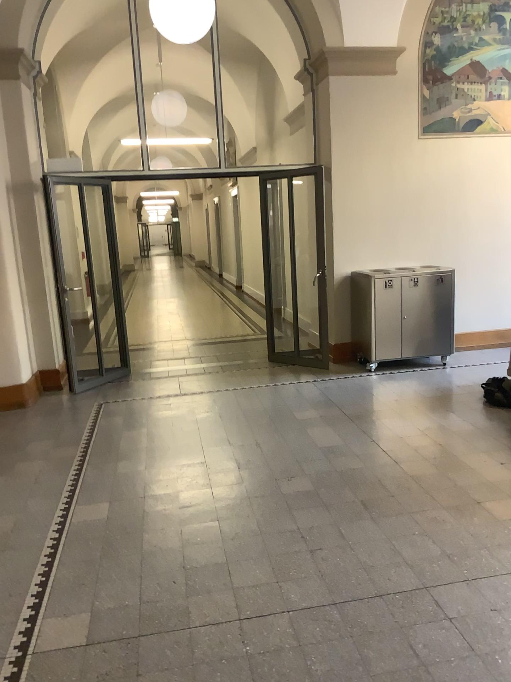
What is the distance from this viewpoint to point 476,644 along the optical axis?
2.06 meters

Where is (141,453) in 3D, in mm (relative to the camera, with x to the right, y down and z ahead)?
(-800, 842, 3990)

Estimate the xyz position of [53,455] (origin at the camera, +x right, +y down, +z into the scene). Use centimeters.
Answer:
(-144, 87, 404)

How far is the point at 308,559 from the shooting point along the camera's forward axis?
2631 mm

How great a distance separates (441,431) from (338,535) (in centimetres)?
160

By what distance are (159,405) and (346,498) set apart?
89.1 inches

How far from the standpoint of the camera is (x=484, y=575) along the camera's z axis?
8.00ft

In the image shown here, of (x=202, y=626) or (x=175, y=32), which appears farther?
(x=175, y=32)

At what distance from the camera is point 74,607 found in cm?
240

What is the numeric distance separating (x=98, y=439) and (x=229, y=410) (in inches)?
43.1

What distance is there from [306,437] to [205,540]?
1.47 m

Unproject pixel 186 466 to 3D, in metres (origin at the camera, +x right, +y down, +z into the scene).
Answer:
(-0.45, 0.88, 3.74)

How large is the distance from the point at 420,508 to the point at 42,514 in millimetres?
2100

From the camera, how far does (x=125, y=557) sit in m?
2.74

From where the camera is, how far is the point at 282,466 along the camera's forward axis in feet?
12.1

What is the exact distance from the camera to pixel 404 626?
2.17 meters

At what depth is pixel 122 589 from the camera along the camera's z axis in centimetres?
250

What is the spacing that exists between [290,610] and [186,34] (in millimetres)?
3920

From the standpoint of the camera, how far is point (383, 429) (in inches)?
165
